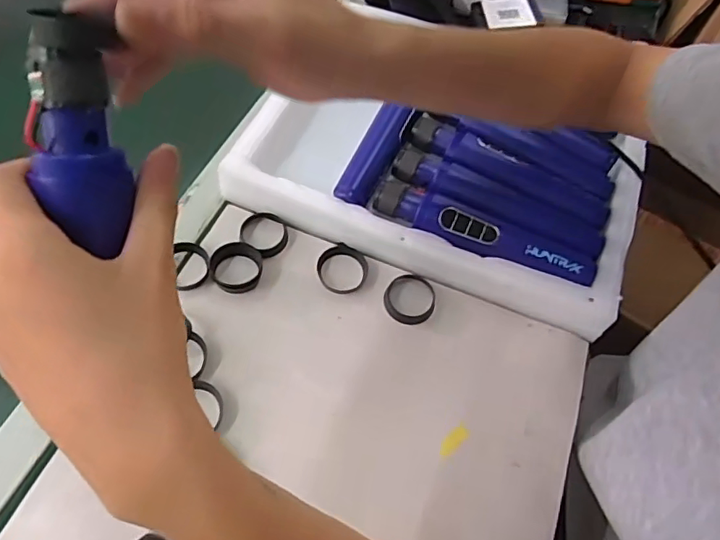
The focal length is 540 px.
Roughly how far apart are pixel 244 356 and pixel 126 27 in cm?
27.8

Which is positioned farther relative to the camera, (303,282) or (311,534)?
(303,282)

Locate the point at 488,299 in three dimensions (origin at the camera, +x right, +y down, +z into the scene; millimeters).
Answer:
(110, 25, 471)

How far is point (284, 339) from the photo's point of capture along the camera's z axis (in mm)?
438

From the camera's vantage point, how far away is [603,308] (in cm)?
44.0

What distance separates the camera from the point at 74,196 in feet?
0.697

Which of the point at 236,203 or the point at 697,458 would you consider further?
the point at 236,203

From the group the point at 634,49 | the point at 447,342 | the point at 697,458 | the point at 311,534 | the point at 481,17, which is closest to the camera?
the point at 311,534

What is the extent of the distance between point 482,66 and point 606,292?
0.737 ft

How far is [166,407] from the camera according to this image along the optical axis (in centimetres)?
19.2

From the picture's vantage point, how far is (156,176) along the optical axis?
231 millimetres

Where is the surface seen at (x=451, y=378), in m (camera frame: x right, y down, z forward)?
(0.074, 0.088, 0.443)

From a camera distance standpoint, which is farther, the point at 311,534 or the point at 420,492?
the point at 420,492

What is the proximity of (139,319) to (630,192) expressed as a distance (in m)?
0.453

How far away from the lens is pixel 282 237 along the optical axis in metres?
0.483

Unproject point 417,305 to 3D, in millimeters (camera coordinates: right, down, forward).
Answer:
(48, 30, 458)

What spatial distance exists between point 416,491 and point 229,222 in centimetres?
27.2

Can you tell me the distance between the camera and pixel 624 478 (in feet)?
1.165

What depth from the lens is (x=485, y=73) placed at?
0.325 metres

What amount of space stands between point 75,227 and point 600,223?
1.382ft

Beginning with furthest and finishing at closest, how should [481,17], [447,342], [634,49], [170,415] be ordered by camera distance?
[481,17], [447,342], [634,49], [170,415]

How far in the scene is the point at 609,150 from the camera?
51.2 cm

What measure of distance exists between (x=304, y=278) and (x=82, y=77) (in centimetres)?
28.2
